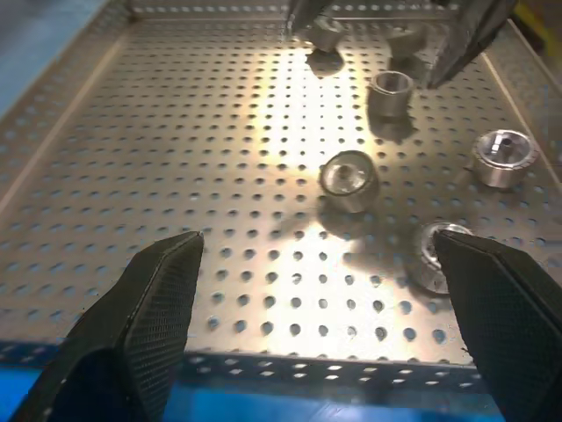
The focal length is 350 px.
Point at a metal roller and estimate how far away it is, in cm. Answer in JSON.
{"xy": [348, 176], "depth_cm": 21.7}
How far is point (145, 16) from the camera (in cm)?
41.0
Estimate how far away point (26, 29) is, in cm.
40.5
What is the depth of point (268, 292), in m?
0.197
